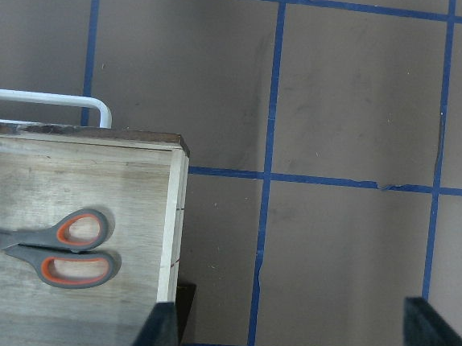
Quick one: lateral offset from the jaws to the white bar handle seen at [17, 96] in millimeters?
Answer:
Close to 242 millimeters left.
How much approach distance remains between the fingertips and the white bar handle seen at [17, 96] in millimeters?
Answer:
200 millimeters from the fingertips.
